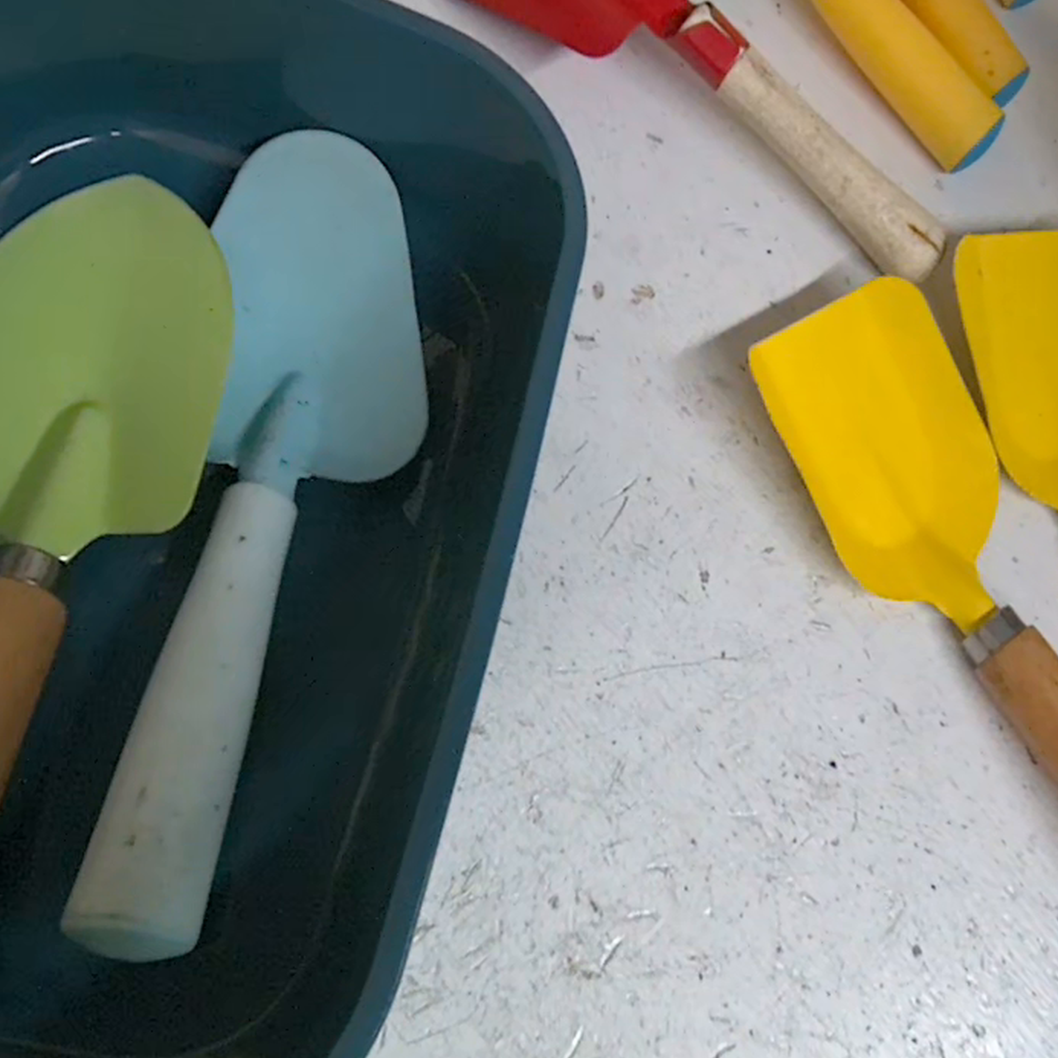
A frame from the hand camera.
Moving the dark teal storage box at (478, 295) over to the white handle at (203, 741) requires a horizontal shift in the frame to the left.
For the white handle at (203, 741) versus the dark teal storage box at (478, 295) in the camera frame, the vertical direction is down.
